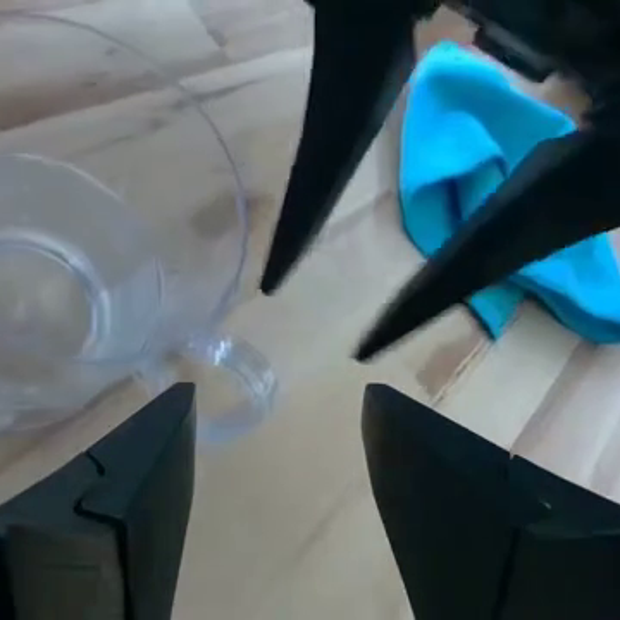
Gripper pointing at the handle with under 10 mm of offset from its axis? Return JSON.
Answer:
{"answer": false}
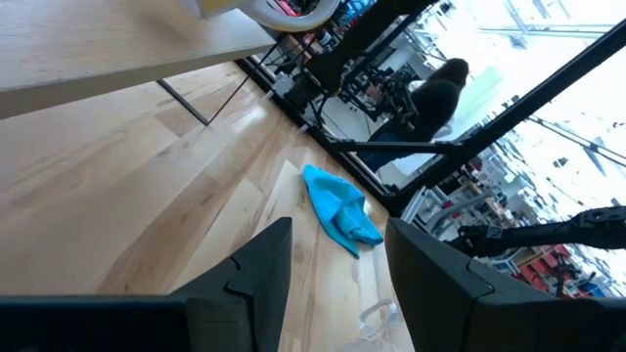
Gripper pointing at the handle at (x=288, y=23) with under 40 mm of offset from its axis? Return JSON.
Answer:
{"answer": false}
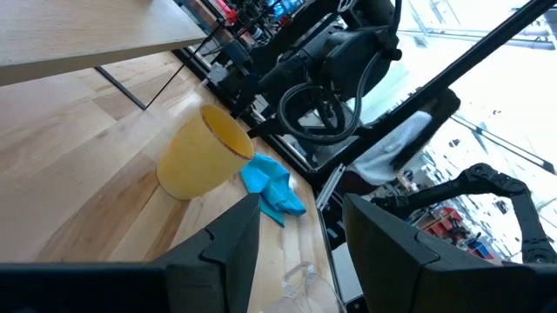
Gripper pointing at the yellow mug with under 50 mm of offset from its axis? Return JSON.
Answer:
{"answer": false}
